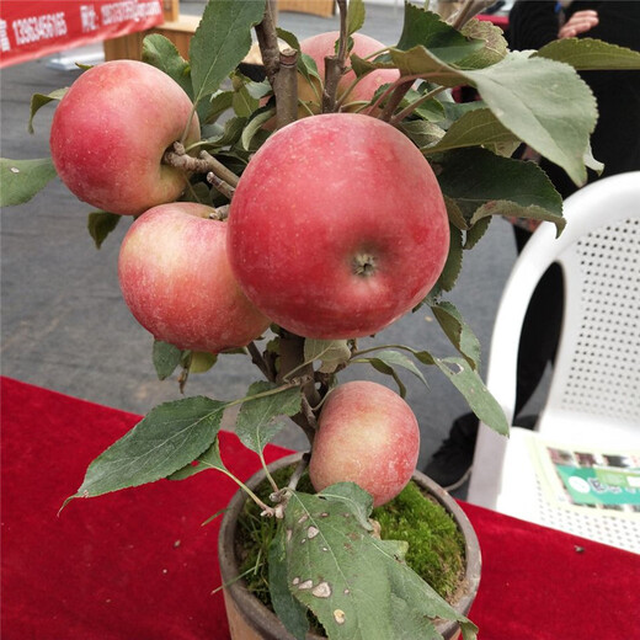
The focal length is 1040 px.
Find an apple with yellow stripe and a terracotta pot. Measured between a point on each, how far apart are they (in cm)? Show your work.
Apple with yellow stripe: pixel (185, 281), depth ≈ 46.8 cm
Terracotta pot: pixel (270, 623), depth ≈ 53.7 cm
Offset in the image plane ≈ 17.8 cm
Depth offset = 53.7 - 46.8 = 6.9 cm
Straight-line distance = sqrt(offset in the image plane^2 + depth offset^2) = sqrt(17.8^2 + 6.9^2) = 19.1 cm
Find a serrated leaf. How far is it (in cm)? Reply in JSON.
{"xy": [523, 101], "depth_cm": 38.8}
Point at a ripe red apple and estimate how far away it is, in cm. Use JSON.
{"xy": [336, 227], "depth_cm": 41.0}
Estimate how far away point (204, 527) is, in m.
0.742
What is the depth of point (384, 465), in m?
0.547
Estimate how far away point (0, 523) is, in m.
0.731
